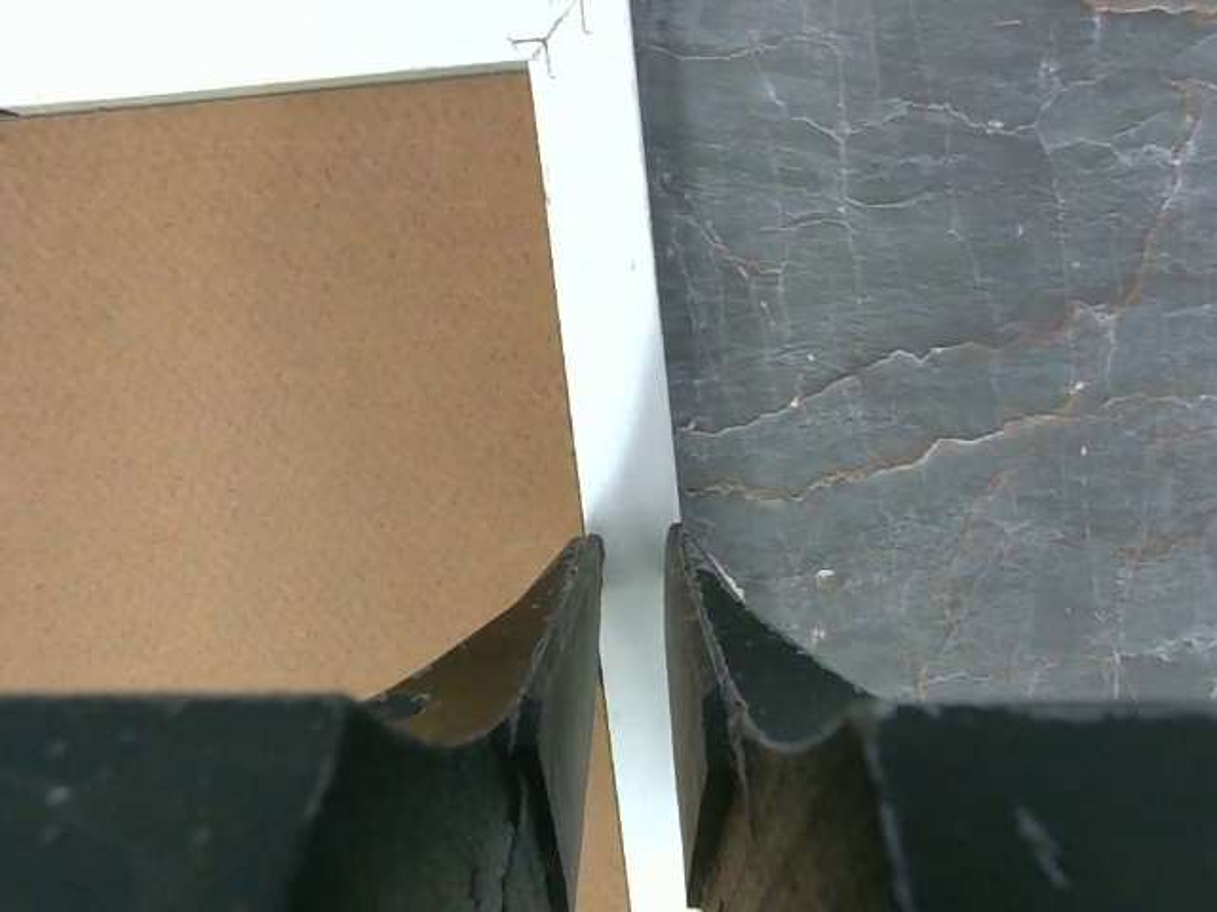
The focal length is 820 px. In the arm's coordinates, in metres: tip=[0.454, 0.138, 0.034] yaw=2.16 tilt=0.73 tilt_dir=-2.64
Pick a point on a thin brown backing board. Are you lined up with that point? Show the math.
Thin brown backing board: at (204, 475)
Where the gripper would land, going straight down: (623, 541)
Gap right in the picture ≈ -0.078 m
Gap up in the picture ≈ 0.013 m
Picture right, in the arm's axes = (cos(yaw), sin(yaw)) = (cos(2.16), sin(2.16)) = (-0.556, 0.831)
Picture up, in the arm's axes = (-sin(yaw), cos(yaw)) = (-0.831, -0.556)
Move = gap right × picture right + gap up × picture up = -0.078 × (-0.556, 0.831) + 0.013 × (-0.831, -0.556) = (0.033, -0.072) m
New position = tip + move = (0.454, 0.138) + (0.033, -0.072) = (0.487, 0.066) m
Length of the move = √(0.033² + (-0.072)²) = 0.079 m
Lined up (within 0.02 m)? 0.079 ≥ 0.02, so no
